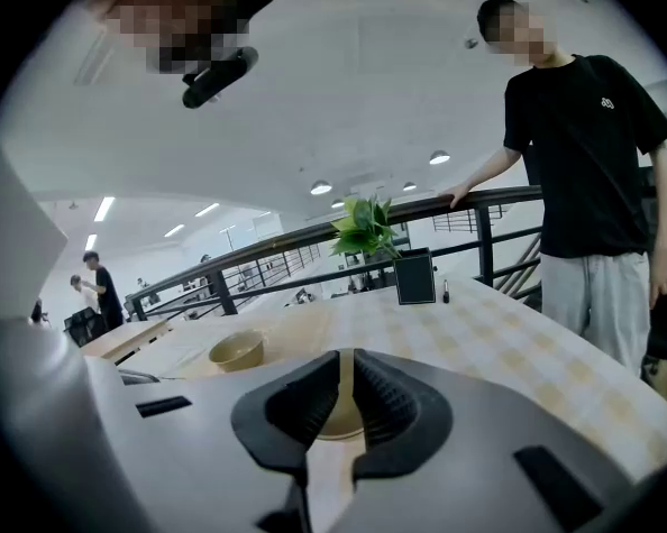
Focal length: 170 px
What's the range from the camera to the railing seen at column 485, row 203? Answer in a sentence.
I'd say 56.3 cm.

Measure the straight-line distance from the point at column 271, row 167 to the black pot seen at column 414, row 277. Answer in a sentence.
My estimate is 447.9 cm.

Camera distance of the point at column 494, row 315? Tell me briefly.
Approximately 22.7 cm.

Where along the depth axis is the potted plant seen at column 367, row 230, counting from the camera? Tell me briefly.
34.1 cm.

